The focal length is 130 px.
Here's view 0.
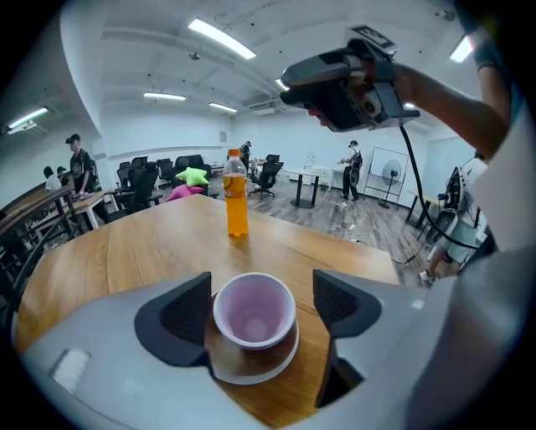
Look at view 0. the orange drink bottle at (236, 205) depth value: 0.32 meters
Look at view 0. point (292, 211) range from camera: 2.46 meters
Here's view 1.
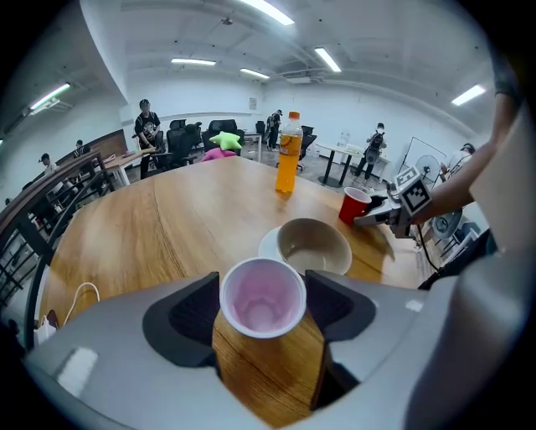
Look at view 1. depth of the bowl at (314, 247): 0.22 meters
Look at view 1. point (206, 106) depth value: 3.67 meters
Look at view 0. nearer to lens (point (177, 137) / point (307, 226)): point (307, 226)
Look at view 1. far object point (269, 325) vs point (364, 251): point (364, 251)
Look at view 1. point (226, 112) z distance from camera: 4.26 meters
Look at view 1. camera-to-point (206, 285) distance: 0.07 meters
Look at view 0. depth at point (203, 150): 4.94 meters
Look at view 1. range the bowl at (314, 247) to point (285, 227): 0.07 meters
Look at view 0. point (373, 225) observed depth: 1.99 meters
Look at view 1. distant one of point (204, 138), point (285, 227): point (204, 138)
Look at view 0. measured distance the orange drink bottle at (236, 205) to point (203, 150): 5.92 meters
